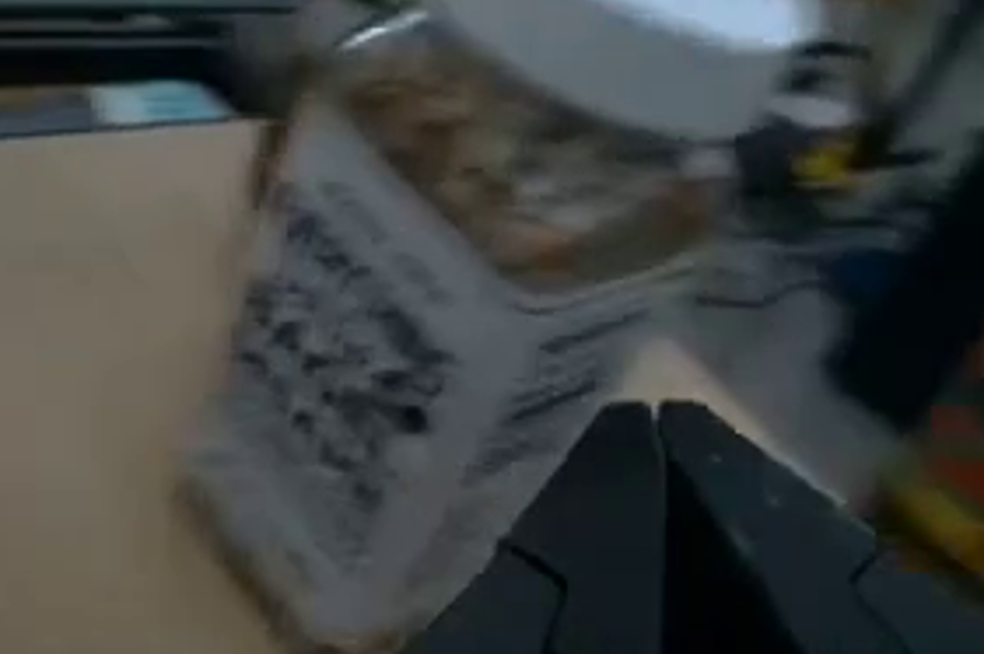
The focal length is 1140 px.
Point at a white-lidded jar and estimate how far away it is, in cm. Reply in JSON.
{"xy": [495, 197], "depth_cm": 12.4}
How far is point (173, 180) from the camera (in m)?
0.237
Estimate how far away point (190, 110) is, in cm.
52.7
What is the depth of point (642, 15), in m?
0.113
